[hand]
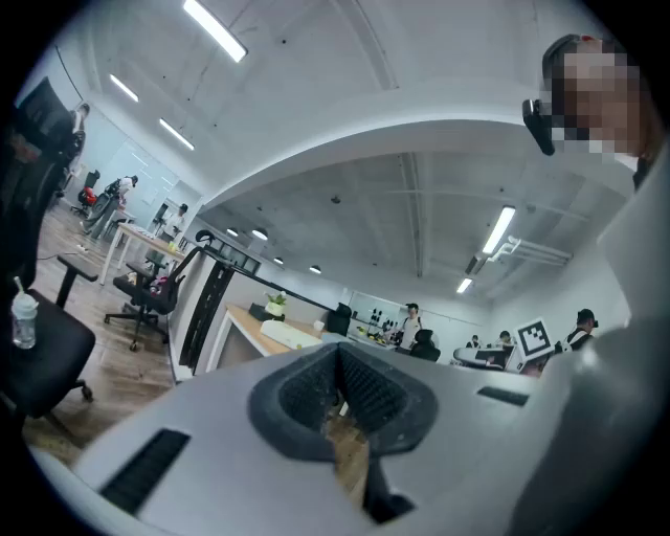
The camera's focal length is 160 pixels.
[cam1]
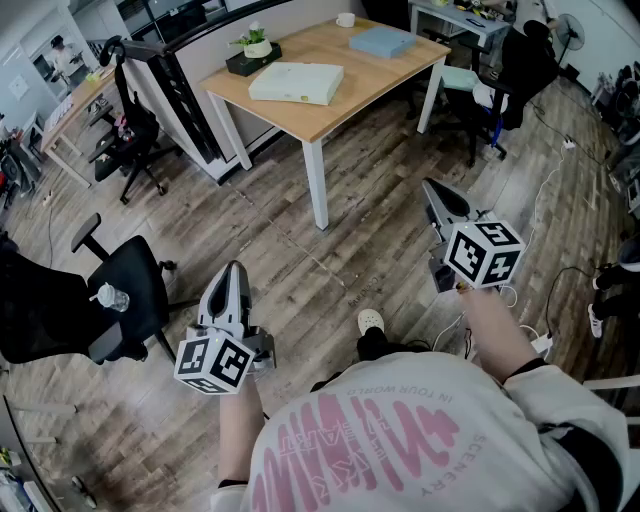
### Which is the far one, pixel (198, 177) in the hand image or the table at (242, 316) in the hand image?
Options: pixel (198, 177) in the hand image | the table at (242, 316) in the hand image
pixel (198, 177) in the hand image

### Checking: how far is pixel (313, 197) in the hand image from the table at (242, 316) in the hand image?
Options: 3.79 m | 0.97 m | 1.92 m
3.79 m

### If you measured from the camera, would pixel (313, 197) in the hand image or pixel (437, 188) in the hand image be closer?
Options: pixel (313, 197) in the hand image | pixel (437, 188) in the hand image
pixel (437, 188) in the hand image

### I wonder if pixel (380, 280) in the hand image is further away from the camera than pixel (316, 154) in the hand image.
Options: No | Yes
Yes

